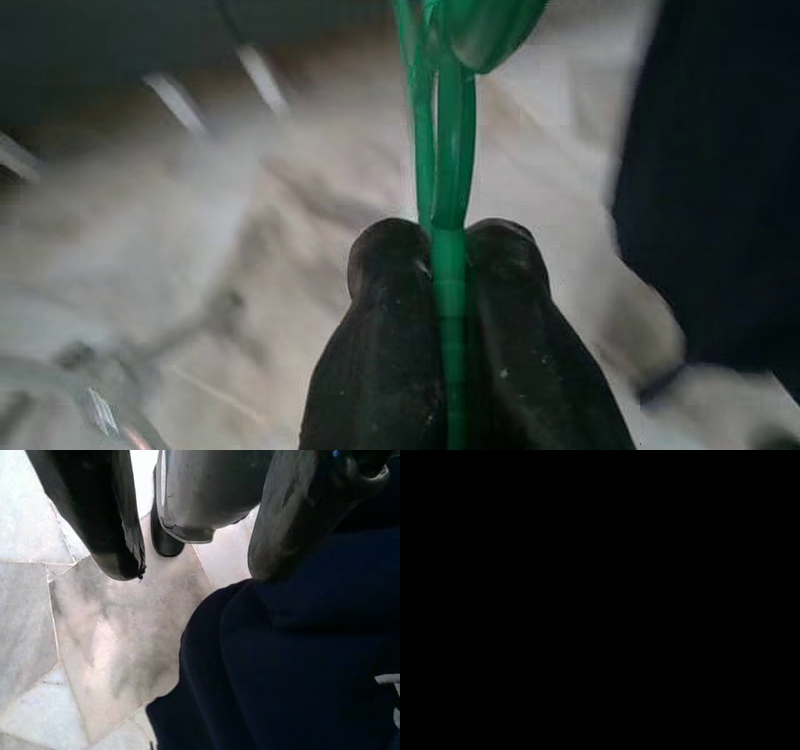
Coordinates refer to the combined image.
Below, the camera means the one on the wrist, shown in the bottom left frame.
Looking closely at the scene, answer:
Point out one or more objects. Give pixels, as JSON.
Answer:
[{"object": "navy garment", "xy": [311, 685]}]

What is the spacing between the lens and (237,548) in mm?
640

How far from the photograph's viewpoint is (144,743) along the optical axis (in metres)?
0.627

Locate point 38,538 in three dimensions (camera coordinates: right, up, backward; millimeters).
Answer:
(-315, 120, -567)

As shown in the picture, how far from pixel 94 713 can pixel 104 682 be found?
0.224 ft

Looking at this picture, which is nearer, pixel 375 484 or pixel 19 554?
pixel 375 484

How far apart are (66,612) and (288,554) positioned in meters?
0.582

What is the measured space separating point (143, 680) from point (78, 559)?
0.279 meters

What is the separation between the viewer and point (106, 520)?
0.063 m

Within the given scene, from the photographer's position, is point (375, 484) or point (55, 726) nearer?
point (375, 484)

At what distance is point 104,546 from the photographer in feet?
0.232

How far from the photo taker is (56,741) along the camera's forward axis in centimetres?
60.1

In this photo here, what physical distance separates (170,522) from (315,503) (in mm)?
229

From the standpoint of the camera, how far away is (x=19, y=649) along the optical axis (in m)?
0.576

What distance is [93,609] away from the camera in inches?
23.35

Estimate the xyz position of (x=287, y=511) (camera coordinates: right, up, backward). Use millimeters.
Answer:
(21, 21, -70)

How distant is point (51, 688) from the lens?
59.1cm

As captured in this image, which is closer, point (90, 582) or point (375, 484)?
point (375, 484)
